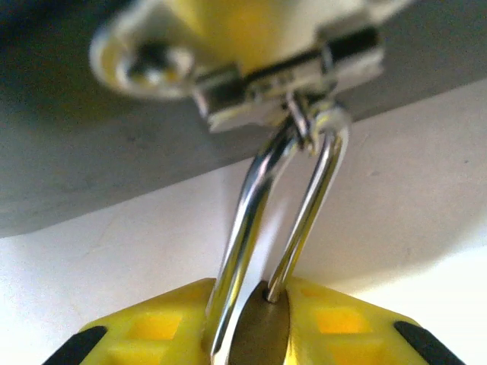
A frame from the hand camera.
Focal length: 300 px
Prompt: Left/right offset of the padlock at pixel (x=260, y=334) with respect to the end effector, in cm?
Response: right 0.3 cm

Prompt: So how far away from us is the padlock at pixel (x=260, y=334) in this picture?
1) 24.3 cm 2) 13.9 cm 3) 8.0 cm
Response: 3

